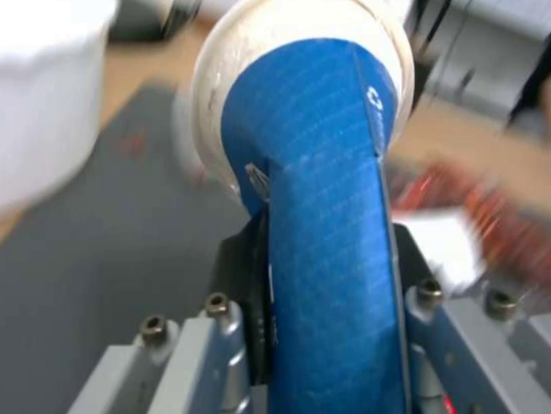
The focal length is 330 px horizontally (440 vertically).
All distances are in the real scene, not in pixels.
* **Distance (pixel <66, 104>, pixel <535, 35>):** 281.6 cm.
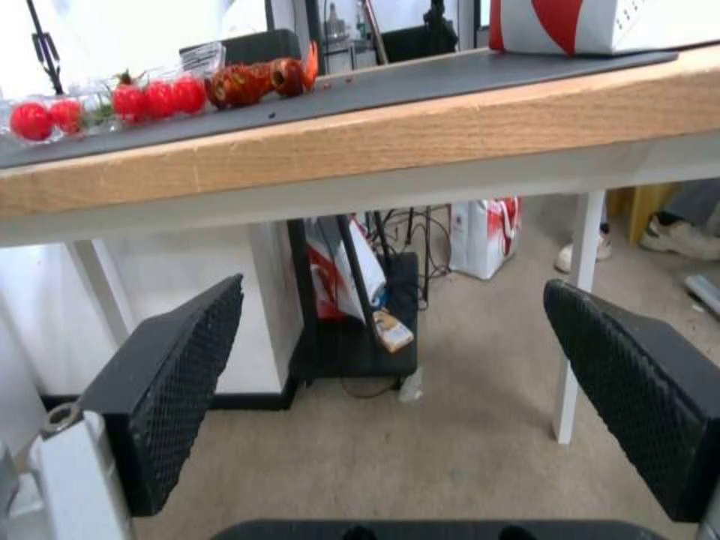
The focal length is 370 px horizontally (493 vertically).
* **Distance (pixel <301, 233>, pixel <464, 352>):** 65.9 cm.
